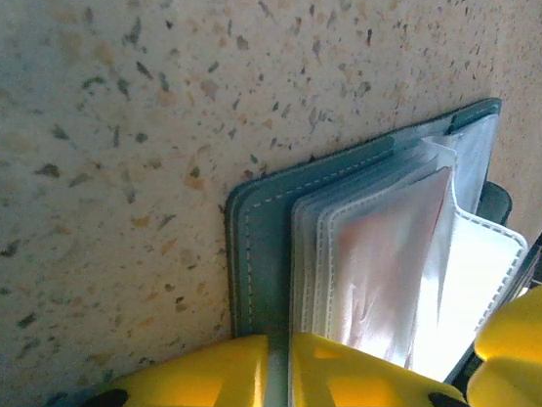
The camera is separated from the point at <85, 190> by 5.3 cm.
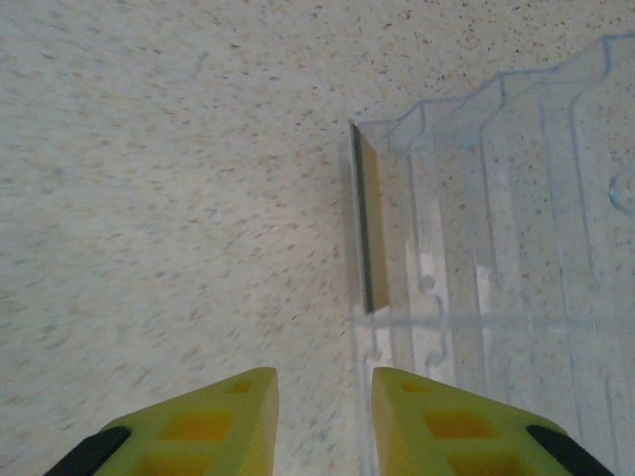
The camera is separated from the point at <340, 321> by 21.1 cm.
